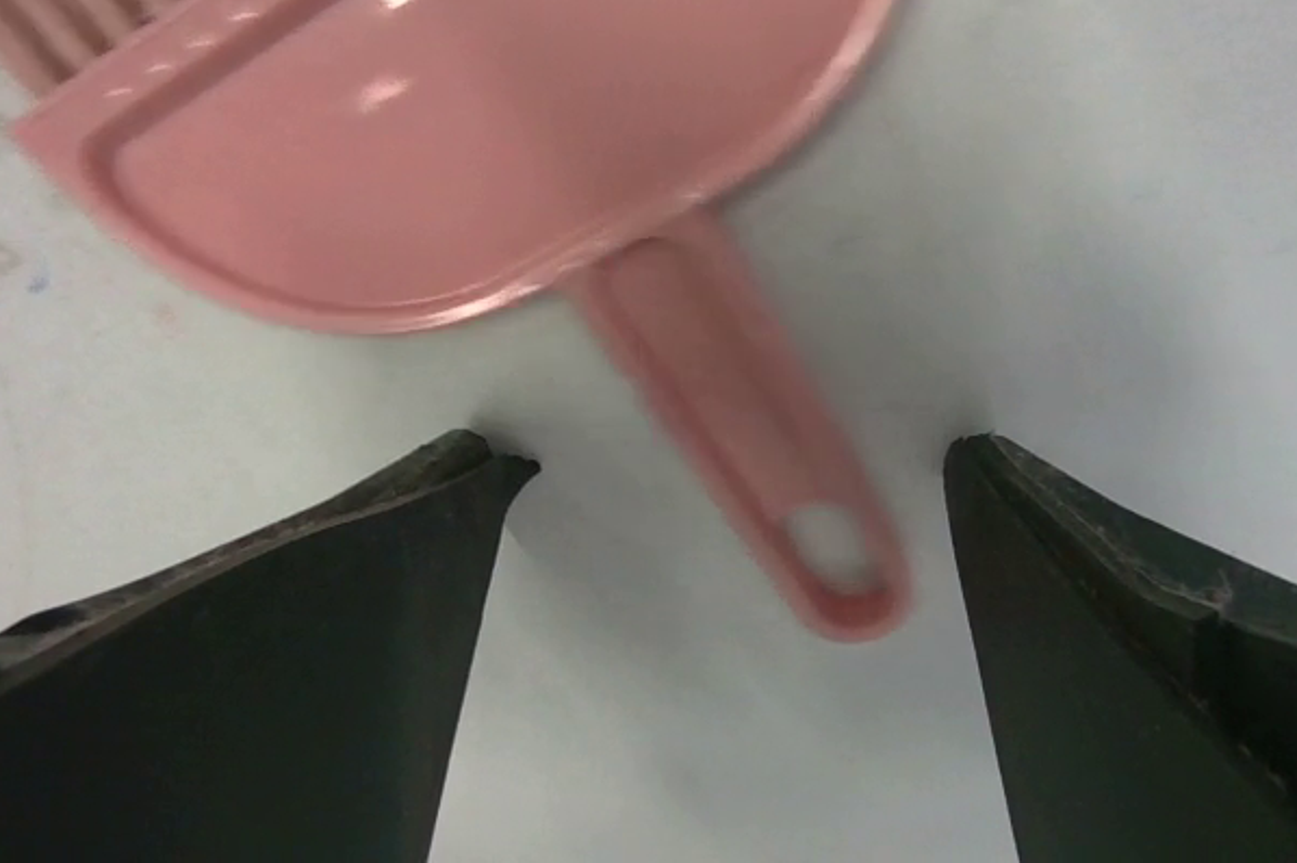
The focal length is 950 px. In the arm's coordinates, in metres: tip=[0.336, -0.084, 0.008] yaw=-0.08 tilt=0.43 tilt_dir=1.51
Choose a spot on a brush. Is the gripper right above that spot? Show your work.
Brush: at (476, 105)
Where the gripper would land: (717, 456)
Offset right in the image ≈ -0.032 m
Offset up in the image ≈ 0.056 m
Image right, in the arm's axes = (cos(yaw), sin(yaw)) = (cos(-0.08), sin(-0.08)) = (0.997, -0.080)
Image up, in the arm's axes = (-sin(yaw), cos(yaw)) = (0.080, 0.997)
Move = offset right * image right + offset up * image up = -0.032 * (0.997, -0.080) + 0.056 * (0.080, 0.997) = (-0.027, 0.058) m
Goal = tip + move = (0.336, -0.084) + (-0.027, 0.058) = (0.309, -0.026) m
Distance to move = sqrt((-0.027)^2 + 0.058^2) = 0.064 m
Lined up (within 0.02 m)? 0.064 >= 0.02, so no
